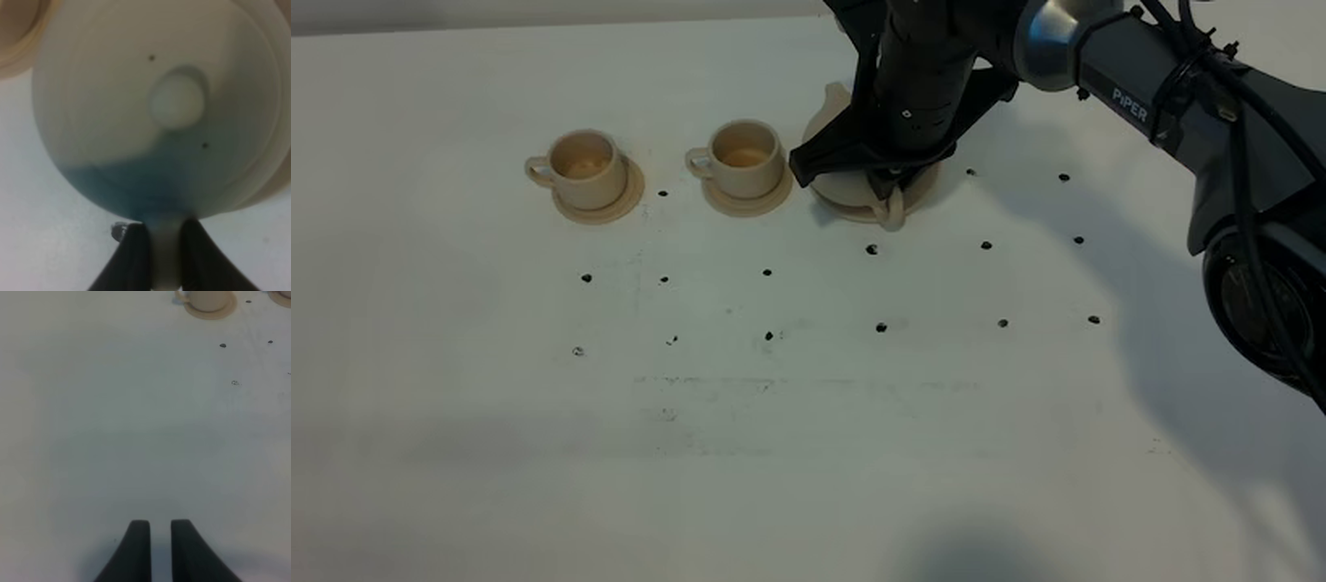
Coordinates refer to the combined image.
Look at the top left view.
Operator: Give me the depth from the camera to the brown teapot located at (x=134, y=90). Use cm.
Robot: It's 14.6 cm away.
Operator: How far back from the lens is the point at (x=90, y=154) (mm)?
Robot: Looks like 146 mm.
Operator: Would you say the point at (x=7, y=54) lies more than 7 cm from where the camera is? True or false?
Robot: true
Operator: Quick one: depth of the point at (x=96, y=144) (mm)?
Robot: Roughly 145 mm from the viewpoint.
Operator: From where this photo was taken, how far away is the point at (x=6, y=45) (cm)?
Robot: 14.9 cm from the camera.
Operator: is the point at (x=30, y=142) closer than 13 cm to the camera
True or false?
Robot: false
